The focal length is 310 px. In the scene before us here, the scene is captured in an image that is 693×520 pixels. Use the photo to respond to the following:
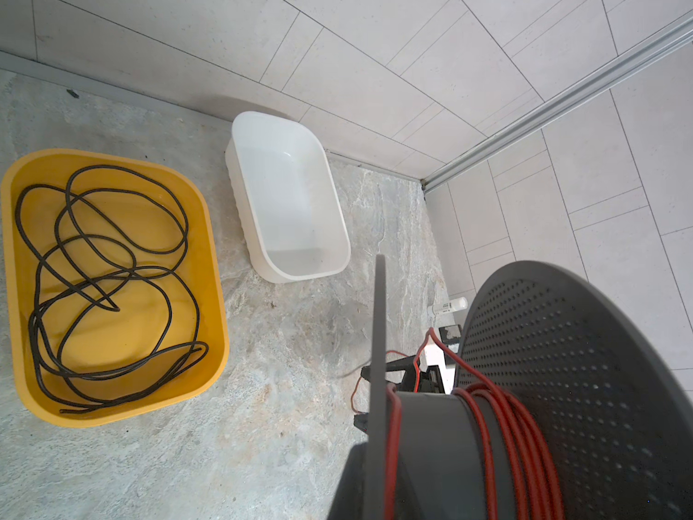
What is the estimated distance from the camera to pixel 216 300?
1.216ft

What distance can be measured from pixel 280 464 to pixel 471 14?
0.655m

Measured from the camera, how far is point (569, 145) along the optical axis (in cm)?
67.3

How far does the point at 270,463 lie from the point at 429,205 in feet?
2.479

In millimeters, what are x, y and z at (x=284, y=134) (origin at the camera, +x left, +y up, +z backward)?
(102, 193, -539)

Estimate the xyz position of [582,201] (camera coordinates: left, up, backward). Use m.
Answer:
(-0.524, 0.120, -0.657)

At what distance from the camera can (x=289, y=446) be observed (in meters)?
0.430

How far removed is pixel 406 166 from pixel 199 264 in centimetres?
60.4

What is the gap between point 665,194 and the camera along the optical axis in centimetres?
56.0

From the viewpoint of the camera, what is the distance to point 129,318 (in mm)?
361

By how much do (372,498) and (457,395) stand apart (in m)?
0.078

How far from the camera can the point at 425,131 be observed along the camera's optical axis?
0.700m

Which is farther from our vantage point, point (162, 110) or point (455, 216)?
point (455, 216)

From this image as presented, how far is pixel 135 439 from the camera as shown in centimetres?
33.4

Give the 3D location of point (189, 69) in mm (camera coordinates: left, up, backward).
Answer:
(212, 242, -457)

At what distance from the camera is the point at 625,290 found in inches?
23.58

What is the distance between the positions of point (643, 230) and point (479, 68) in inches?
17.49

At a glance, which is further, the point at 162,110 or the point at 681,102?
the point at 681,102

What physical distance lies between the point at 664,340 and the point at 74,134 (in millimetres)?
996

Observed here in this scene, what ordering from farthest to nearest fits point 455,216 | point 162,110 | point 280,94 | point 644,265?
point 455,216 → point 644,265 → point 280,94 → point 162,110

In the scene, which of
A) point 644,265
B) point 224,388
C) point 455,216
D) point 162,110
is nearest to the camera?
point 224,388

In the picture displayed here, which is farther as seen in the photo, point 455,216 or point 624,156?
point 455,216

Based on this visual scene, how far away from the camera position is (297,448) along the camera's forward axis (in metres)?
0.436
